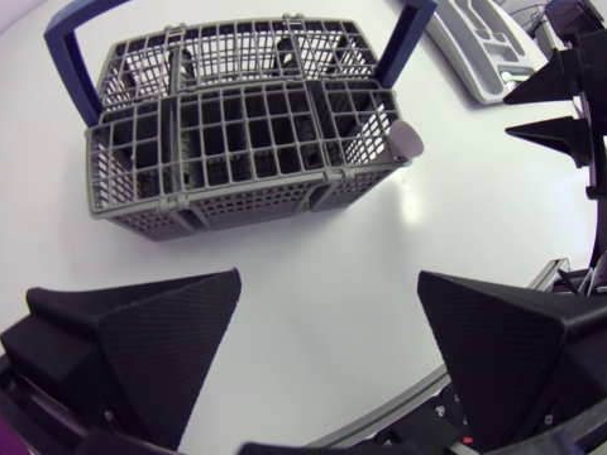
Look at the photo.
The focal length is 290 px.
The breadth of the shiny metal spoon at x=405, y=137 is about 26 mm.
Along the camera's viewing axis, the shiny metal spoon at x=405, y=137 is 172 mm out.
